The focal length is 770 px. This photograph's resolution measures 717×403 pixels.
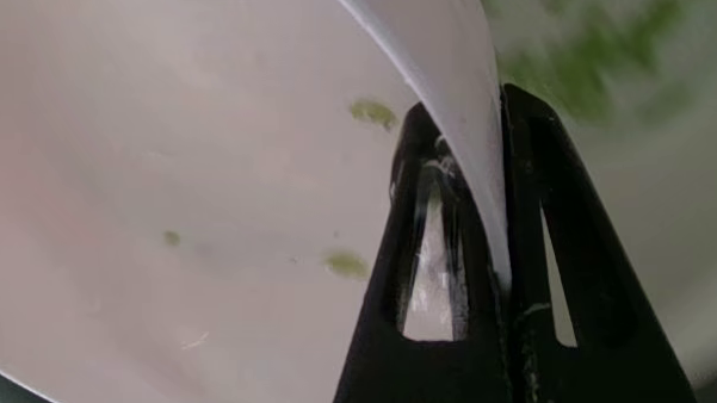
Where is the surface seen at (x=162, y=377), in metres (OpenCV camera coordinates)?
(-0.038, 0.034, 0.156)

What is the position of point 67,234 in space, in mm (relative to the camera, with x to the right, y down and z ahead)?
(-58, 6, 158)

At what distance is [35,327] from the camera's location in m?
0.153

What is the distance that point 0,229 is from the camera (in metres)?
0.153

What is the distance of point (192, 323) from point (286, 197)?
0.032 metres

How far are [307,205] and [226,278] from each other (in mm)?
22

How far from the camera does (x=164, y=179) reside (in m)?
0.161

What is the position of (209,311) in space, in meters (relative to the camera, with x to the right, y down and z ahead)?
(-0.030, 0.022, 0.161)

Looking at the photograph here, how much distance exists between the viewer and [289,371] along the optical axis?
0.154m

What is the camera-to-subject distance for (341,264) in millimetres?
160

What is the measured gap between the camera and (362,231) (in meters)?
0.159

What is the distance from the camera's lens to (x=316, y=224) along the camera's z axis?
16.1 cm

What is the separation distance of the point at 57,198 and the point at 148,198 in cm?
1.7

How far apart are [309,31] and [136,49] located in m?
0.034

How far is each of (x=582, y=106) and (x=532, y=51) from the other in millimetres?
27

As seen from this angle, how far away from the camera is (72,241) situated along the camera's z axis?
0.521 ft

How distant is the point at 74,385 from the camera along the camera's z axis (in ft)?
0.501

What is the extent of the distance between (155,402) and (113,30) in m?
0.072
